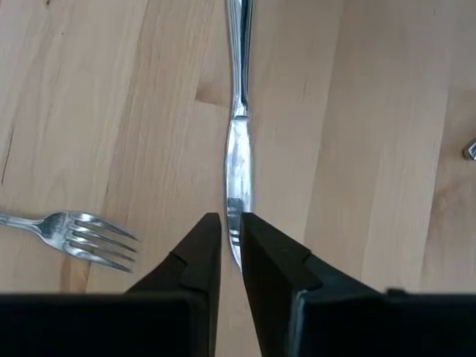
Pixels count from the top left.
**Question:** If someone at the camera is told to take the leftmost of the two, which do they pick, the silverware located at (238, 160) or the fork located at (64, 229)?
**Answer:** the fork

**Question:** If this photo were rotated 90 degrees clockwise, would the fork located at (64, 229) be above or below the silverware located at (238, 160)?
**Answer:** above

